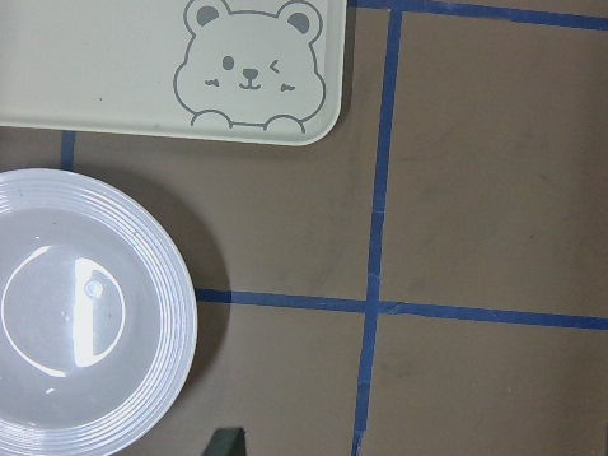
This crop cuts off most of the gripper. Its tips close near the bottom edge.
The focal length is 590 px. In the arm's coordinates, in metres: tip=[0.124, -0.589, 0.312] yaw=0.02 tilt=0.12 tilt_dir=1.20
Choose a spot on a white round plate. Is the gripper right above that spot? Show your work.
White round plate: pixel (84, 299)
Where the gripper would land: (378, 295)
Offset right in the image ~ -0.229 m
Offset up in the image ~ 0.005 m
Image right, in the arm's axes = (cos(yaw), sin(yaw)) = (cos(0.02), sin(0.02)) = (1.000, 0.020)
Image up, in the arm's axes = (-sin(yaw), cos(yaw)) = (-0.020, 1.000)
Move = offset right * image right + offset up * image up = -0.229 * (1.000, 0.020) + 0.005 * (-0.020, 1.000) = (-0.229, 0.000) m
Target = tip + move = (0.124, -0.589) + (-0.229, 0.000) = (-0.105, -0.589) m
Distance to move = sqrt((-0.229)**2 + 0.000**2) = 0.229 m
Lined up (within 0.02 m)? 0.229 >= 0.02, so no
